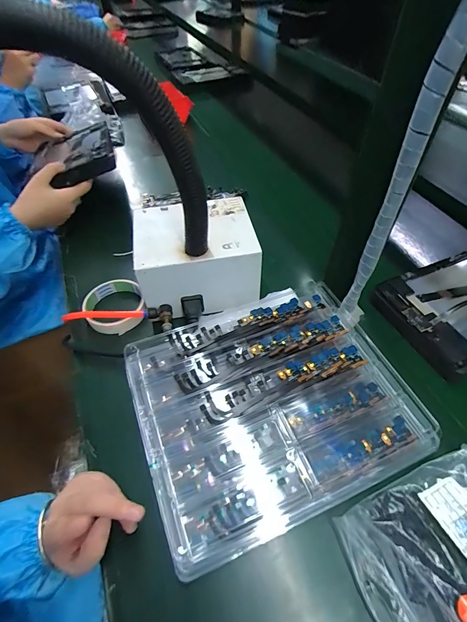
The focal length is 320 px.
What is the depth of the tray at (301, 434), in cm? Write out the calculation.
Edge pixels: (171, 558), (438, 423)
Real size ≈ 33.1 cm
Apparent size = sqrt((438 - 171)^2 + (558 - 423)^2) = 299 px
Depth = focal length * real size / apparent size = 320 * 33.1 / 299 = 35.4 cm
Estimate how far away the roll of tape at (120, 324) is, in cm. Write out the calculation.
Edge pixels: (81, 306), (144, 306)
Real size ≈ 9.1 cm
Apparent size = 144 - 81 = 63 px
Depth = focal length * real size / apparent size = 320 * 9.1 / 63 = 46.2 cm
